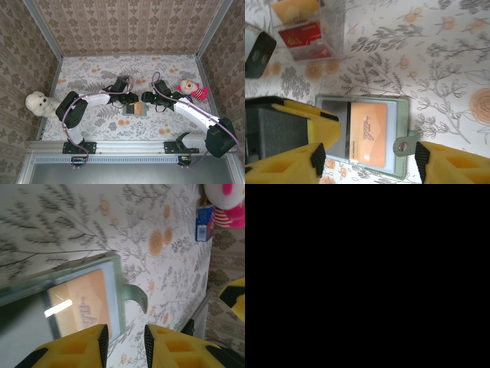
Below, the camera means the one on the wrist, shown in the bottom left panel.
Give the two-axis move, ignoring depth, that centers the gripper on the small blue box seen at (202, 222). Answer in millimeters. -> Right: 171 millimeters, up: 36 millimeters
How far forward of the tool tip is the small blue box seen at (202, 222), along the tool axis? Answer in millimeters. -> 275 millimeters
